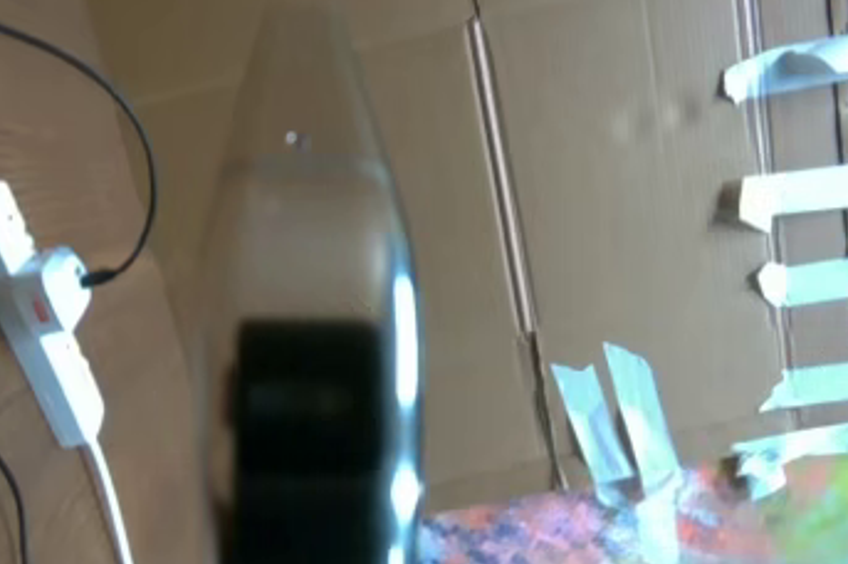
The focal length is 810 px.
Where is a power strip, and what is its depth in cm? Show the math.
Pixel: (40, 298)
Edge pixels: (4, 330), (88, 287)
Size in pixels = sqrt((88 - 4)^2 + (330 - 287)^2) = 94 px
Real size ≈ 6.5 cm
Depth = focal length * real size / size in pixels = 810 * 6.5 / 94 = 56.0 cm
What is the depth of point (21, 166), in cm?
66.4
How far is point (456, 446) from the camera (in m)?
1.07
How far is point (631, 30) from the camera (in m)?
0.93
